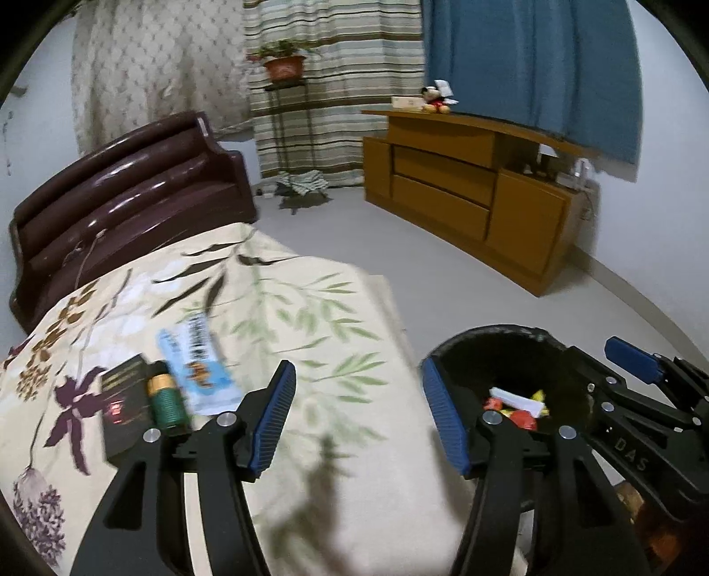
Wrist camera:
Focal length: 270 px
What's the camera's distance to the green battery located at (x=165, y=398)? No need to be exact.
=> ~6in
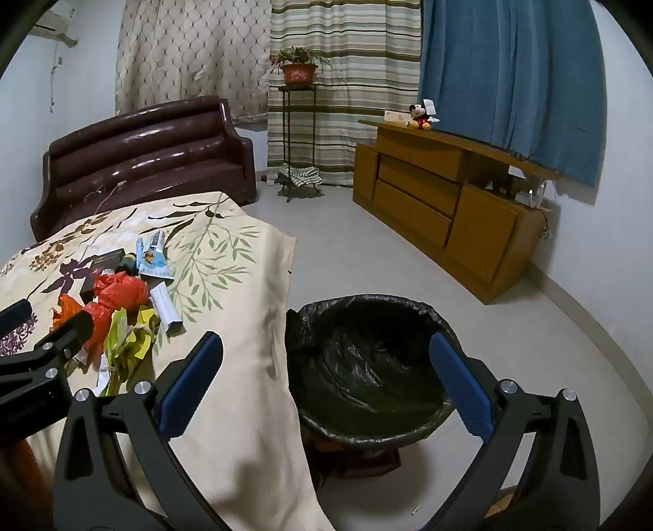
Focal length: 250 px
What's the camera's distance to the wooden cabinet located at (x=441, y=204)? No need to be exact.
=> ~47in
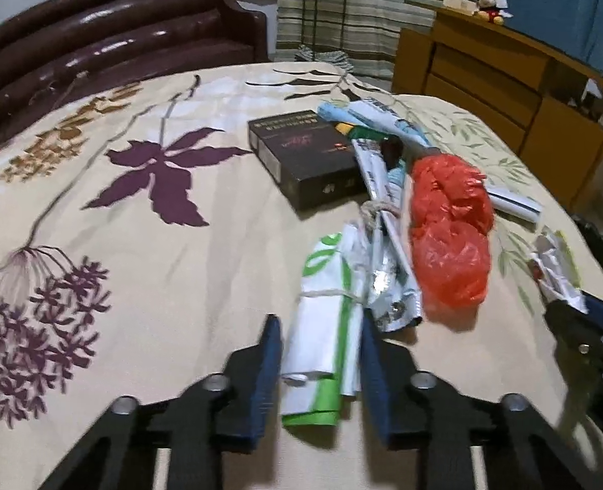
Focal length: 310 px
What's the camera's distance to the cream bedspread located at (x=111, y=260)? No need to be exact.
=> ~6in
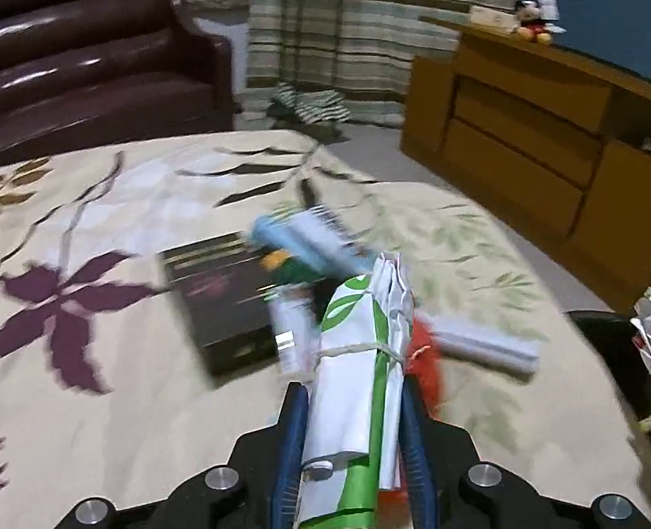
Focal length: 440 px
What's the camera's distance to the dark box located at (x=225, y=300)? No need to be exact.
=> ~9in
